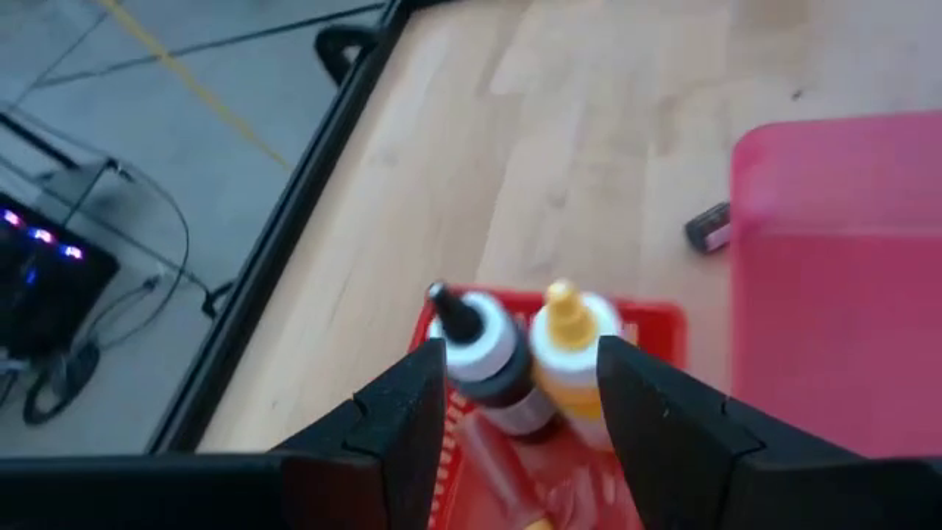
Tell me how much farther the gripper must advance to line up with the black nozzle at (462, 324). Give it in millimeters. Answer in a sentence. Moving straight along its axis, the tool tip reaches the level of the black nozzle at (462, 324) after 38 mm.
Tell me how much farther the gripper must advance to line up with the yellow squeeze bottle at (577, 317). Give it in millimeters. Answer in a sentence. Moving straight along its axis, the tool tip reaches the level of the yellow squeeze bottle at (577, 317) after 23 mm.
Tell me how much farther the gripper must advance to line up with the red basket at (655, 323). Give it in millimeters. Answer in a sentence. Moving straight along its axis, the tool tip reaches the level of the red basket at (655, 323) after 70 mm.
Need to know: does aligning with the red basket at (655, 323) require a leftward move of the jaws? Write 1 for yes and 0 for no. 0
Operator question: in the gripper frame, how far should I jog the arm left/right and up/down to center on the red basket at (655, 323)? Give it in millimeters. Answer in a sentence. In gripper coordinates, pointing the fingers straight at the red basket at (655, 323) calls for a shift of 59 mm right and 27 mm down.
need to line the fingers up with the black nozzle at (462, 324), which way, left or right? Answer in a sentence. To reach the black nozzle at (462, 324), the hand has to go left.
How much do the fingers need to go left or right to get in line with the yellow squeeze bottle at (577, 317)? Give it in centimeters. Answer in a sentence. The left-right offset of the yellow squeeze bottle at (577, 317) with respect to the end effector is 1.8 cm right.
